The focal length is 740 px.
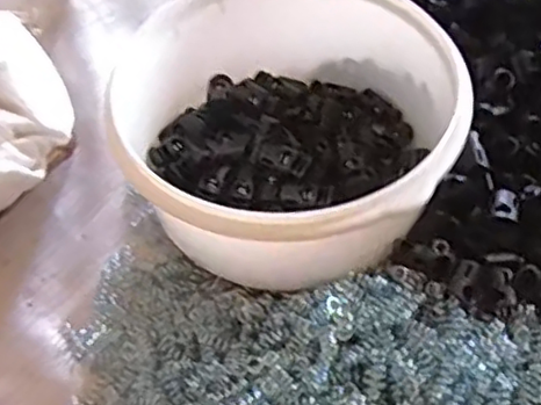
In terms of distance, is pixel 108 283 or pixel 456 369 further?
pixel 108 283

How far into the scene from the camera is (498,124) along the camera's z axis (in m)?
0.35

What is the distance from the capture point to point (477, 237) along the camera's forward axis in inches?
13.23

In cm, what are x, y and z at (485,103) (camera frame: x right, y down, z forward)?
(10.5, -4.8, 35.4)

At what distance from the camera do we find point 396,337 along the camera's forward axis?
31.8 cm

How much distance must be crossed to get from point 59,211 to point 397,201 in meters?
0.19

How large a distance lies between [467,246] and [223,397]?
0.13 metres

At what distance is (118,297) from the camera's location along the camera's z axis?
1.195ft

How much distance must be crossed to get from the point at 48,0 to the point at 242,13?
0.469 ft

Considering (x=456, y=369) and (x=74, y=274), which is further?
(x=74, y=274)

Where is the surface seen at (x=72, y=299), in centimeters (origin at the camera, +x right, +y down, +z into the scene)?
(-9.6, 4.7, 37.1)

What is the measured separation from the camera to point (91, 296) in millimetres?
369

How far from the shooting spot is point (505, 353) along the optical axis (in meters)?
0.31

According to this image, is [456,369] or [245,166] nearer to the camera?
[456,369]

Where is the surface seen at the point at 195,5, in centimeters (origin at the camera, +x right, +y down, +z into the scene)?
(-3.8, -10.1, 37.9)

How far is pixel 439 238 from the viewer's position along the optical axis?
0.34 meters

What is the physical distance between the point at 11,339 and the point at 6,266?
0.139 feet

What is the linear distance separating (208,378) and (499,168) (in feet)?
0.54

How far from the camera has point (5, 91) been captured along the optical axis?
0.39 metres

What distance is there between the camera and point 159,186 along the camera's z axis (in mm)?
307

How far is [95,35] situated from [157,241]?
152mm
